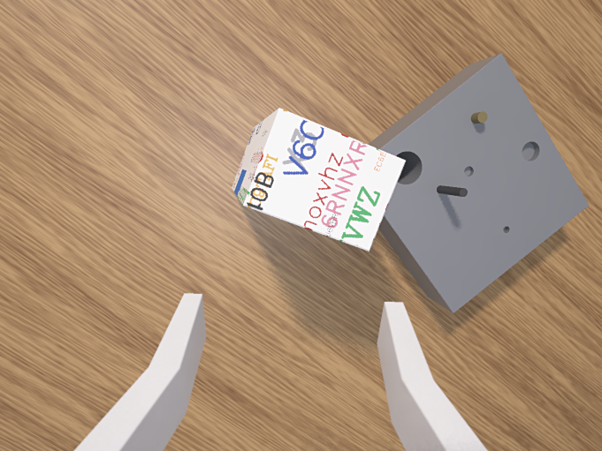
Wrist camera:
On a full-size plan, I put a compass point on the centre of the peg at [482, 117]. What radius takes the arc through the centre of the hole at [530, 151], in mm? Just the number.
49
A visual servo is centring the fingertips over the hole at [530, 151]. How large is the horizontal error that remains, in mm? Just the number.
208
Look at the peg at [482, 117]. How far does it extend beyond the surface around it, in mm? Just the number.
8
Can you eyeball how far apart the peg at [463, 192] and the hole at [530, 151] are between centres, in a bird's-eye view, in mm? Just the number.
72
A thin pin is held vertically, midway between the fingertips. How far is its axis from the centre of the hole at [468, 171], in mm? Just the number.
160
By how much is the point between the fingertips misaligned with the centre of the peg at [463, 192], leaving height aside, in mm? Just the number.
137
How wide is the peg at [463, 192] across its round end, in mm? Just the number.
6
